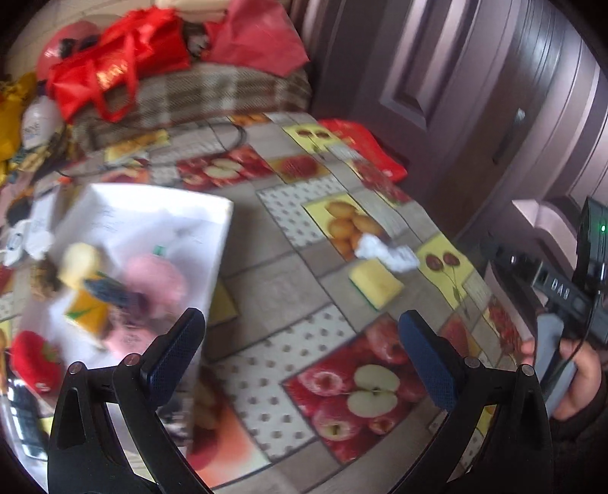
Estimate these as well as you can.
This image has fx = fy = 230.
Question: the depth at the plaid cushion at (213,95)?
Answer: roughly 51.4 cm

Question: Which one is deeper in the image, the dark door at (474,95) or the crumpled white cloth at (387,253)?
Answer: the dark door

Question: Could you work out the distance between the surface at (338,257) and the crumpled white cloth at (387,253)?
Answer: roughly 6.7 cm

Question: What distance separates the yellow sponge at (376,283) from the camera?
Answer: roughly 26.9 cm

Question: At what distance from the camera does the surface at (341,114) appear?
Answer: roughly 76.6 cm

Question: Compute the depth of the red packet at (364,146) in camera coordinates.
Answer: roughly 72.3 cm

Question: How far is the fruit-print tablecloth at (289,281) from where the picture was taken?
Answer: roughly 27.8 cm

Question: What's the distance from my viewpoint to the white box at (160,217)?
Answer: roughly 28.6 cm

